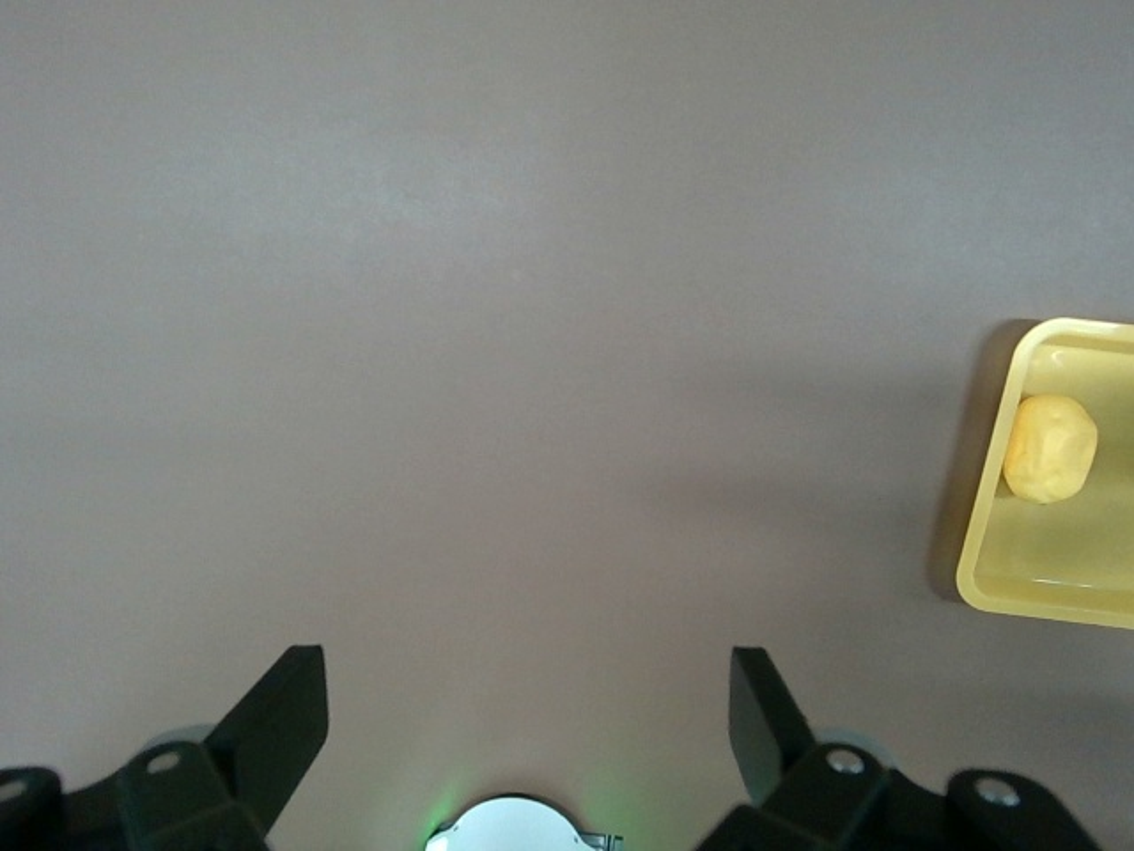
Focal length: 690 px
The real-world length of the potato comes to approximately 4 in.
